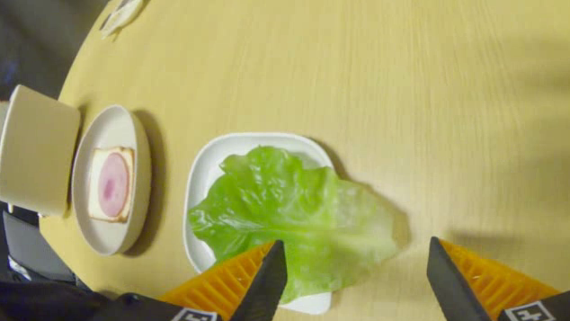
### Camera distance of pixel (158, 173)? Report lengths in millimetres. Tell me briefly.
312mm, roughly.

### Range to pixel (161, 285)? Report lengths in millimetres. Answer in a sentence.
It's 285mm away.

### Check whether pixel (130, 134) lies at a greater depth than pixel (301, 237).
yep

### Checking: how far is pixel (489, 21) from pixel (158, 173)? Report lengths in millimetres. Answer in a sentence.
The distance is about 370mm.

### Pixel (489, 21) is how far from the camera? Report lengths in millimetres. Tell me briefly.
175mm.

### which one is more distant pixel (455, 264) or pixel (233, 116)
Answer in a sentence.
Pixel (233, 116) is farther.

